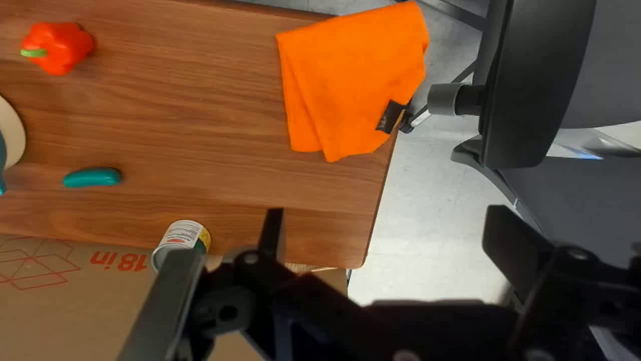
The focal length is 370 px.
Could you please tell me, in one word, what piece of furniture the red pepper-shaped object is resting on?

Table

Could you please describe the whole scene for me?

A brown wood-grain tabletop holds a folded orange cloth, a red pepper-shaped object with a green stem, a teal elongated object and part of a round pale item at the left edge. A small can and a cardboard box with red printing are near the table's lower edge, and dark chair parts stand over a light floor on the right. Black gripper parts reach in along the bottom of the view.

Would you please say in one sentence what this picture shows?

A robot gripper's view looks down on a wooden tabletop with a folded orange cloth and a few small objects, beside a cardboard box and a dark chair.

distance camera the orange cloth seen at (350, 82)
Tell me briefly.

It's roughly 16.6 in from the lens.

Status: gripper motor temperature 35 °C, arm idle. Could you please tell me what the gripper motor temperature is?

The gripper motor temperature is 35 °C.

